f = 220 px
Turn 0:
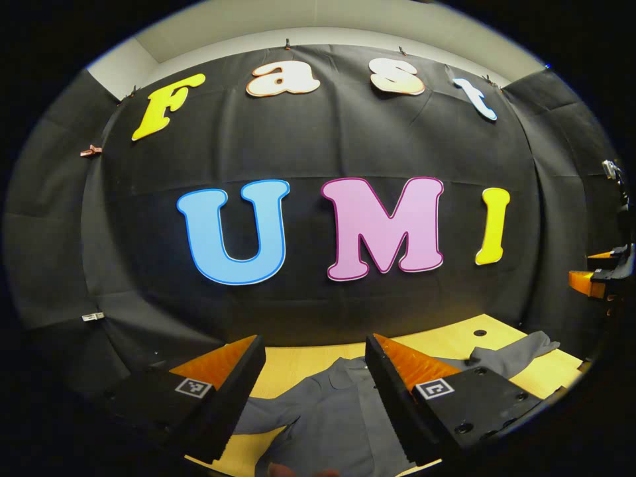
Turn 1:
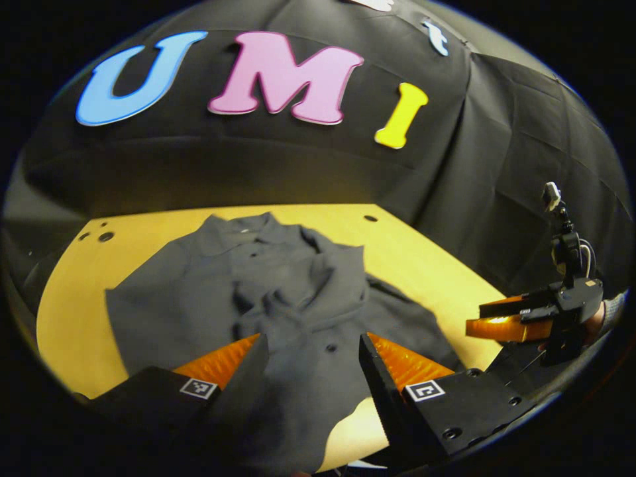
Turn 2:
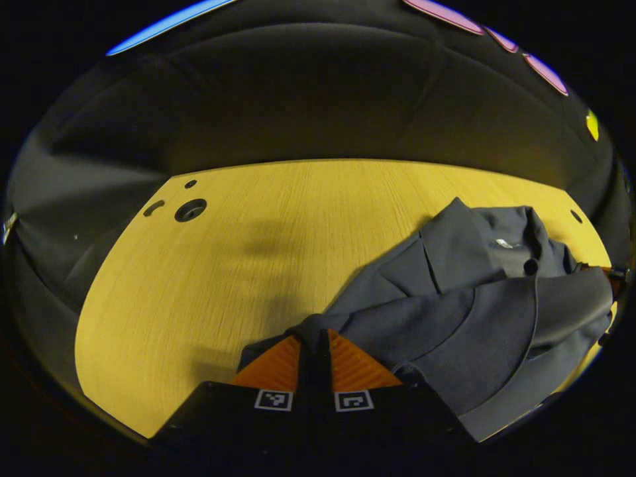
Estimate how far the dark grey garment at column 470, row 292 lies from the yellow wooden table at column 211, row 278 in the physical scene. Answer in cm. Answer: 24.7
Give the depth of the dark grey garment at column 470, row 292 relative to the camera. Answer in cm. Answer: 14.8
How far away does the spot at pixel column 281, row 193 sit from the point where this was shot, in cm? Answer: 27.4
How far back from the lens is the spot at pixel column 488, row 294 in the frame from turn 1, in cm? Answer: 47.9
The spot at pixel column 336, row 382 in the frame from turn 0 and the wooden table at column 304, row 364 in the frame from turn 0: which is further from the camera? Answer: wooden table at column 304, row 364 in the frame from turn 0
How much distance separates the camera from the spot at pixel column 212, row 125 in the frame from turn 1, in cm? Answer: 39.8
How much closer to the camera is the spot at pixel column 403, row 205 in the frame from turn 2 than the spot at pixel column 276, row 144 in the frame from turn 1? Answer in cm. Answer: 27.4
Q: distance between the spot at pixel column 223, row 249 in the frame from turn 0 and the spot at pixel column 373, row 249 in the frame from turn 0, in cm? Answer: 41.8
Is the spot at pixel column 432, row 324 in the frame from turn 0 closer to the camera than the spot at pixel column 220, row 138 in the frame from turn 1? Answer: no
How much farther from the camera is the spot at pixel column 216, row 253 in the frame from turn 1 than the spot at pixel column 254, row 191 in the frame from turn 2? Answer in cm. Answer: 13.2
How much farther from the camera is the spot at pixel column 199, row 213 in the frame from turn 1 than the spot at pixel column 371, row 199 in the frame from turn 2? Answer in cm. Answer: 28.7
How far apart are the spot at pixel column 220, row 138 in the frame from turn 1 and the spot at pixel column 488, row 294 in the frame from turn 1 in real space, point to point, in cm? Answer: 90.8
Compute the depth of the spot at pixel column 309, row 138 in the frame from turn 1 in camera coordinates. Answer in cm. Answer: 54.1
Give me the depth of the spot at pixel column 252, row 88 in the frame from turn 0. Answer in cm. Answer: 49.9
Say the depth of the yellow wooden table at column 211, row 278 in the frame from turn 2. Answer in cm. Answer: 19.1
